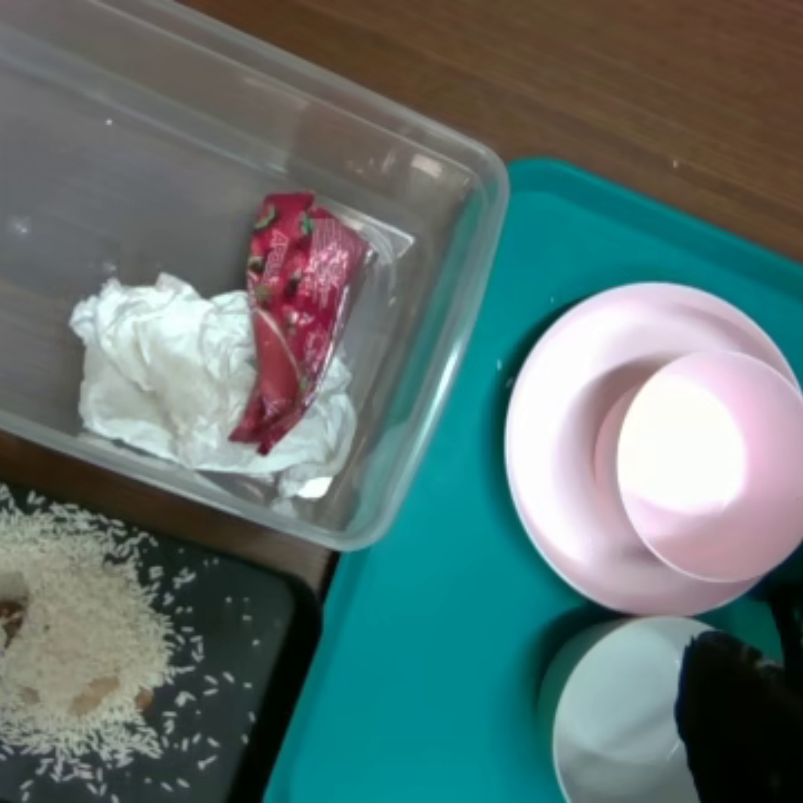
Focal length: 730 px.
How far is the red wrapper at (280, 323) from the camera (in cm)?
36.2
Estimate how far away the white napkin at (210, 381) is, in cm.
35.5
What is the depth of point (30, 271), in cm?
37.7
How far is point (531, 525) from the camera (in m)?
0.39
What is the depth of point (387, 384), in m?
0.39
